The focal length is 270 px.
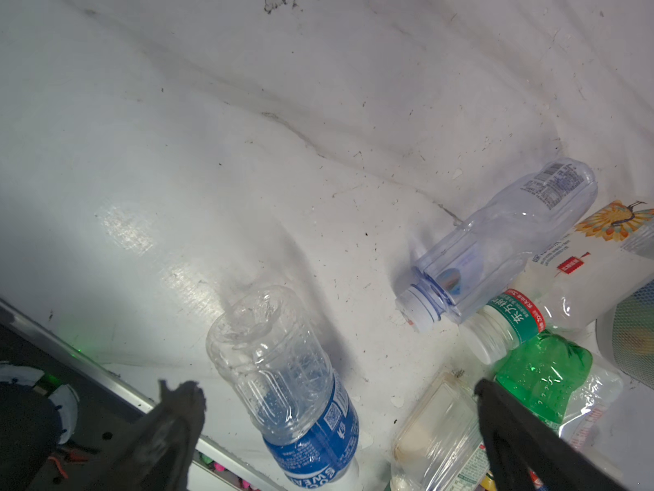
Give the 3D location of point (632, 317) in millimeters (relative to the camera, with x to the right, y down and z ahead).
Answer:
(343, 75, 288)

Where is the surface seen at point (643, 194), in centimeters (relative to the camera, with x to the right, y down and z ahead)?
(36.5, -5.4, 29.3)

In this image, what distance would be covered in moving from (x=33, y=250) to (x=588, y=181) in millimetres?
377

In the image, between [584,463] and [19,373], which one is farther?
[19,373]

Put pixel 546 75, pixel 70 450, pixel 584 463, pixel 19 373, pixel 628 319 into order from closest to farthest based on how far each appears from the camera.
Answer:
pixel 584 463 → pixel 19 373 → pixel 70 450 → pixel 546 75 → pixel 628 319

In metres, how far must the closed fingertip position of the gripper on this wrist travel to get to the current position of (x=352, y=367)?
0.160

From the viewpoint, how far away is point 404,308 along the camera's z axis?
0.206 m

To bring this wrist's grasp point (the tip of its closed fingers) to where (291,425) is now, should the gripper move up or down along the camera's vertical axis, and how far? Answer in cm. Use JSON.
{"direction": "down", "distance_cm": 5.3}

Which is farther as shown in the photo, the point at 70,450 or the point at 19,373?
the point at 70,450

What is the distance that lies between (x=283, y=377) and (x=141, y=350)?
106 mm

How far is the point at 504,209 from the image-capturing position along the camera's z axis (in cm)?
20.3

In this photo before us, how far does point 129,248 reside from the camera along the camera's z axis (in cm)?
18.0

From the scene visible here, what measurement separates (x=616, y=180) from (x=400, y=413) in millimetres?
326

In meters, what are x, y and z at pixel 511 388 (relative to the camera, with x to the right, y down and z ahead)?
(0.188, 0.136, 0.271)

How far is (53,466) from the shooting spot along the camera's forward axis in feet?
0.669

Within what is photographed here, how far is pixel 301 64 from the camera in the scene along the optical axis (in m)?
0.179

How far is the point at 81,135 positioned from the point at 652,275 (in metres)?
0.438

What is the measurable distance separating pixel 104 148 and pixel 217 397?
0.580 feet

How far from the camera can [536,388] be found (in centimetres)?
25.8

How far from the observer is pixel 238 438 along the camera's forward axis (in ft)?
0.768

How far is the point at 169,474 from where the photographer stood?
0.084 meters

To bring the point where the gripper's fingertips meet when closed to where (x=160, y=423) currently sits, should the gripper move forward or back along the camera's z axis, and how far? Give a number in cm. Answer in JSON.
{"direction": "back", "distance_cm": 1.8}

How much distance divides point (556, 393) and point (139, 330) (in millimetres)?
358

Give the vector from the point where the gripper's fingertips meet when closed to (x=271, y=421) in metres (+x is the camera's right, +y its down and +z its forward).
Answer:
(-0.039, 0.050, 0.074)

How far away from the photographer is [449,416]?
0.240m

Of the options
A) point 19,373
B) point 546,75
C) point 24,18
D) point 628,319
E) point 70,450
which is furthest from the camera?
point 628,319

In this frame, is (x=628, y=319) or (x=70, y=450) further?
(x=628, y=319)
